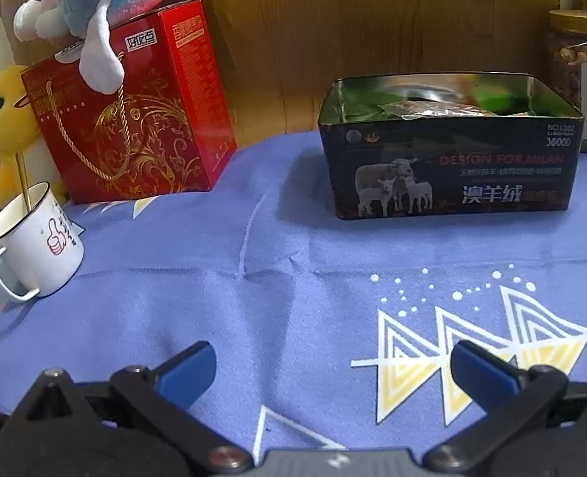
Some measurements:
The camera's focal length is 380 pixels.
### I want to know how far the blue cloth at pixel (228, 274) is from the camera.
27.6 cm.

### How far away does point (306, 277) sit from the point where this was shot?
Approximately 25.5 cm.

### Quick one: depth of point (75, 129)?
The camera is 35.6 cm from point (75, 129).

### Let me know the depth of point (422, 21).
The camera is 35.1 cm from point (422, 21).

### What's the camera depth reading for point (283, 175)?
36.3 cm.

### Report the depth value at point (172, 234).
Its depth is about 32.8 cm.

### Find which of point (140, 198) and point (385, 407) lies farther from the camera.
My answer is point (140, 198).

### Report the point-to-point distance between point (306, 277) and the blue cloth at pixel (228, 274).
6.1 cm or so.

